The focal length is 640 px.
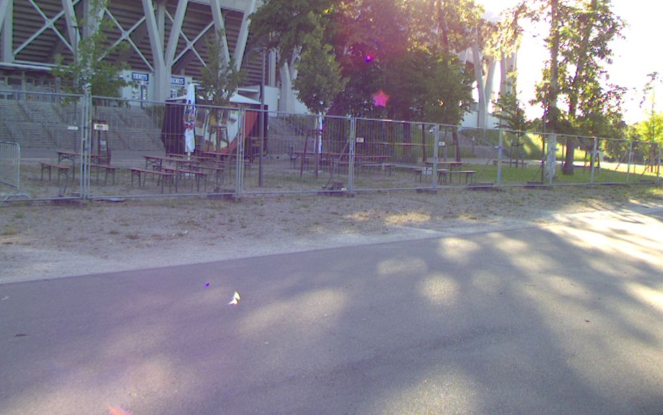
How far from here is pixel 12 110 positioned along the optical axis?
45.0 m

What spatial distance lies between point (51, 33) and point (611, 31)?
5720 cm

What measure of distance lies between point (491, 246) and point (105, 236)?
17.6ft

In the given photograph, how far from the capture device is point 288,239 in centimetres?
886

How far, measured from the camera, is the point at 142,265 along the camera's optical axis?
265 inches

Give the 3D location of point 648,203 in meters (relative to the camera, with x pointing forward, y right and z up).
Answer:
(18.32, 8.71, 0.14)

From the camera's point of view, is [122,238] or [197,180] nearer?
[122,238]

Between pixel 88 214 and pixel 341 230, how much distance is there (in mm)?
4076

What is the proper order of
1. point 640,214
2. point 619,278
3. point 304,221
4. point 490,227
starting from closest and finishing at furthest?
point 619,278, point 304,221, point 490,227, point 640,214

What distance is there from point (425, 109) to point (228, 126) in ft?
41.8

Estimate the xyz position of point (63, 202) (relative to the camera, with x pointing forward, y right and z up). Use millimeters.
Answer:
(11456, -4948, 89)

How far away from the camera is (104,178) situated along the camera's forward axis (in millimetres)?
17216

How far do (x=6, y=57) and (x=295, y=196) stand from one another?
51.9 metres

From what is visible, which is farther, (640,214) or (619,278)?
(640,214)

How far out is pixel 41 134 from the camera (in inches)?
1639

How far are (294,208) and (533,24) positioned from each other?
23.9 metres

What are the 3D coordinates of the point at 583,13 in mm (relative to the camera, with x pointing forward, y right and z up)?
(30137, 11668, 8695)

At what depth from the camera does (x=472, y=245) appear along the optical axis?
30.6ft

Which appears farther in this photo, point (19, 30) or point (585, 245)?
point (19, 30)

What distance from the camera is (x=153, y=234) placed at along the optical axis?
341 inches

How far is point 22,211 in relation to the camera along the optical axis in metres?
9.68

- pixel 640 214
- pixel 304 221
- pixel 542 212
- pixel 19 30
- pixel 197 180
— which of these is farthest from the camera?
pixel 19 30

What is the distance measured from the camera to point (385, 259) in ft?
25.8
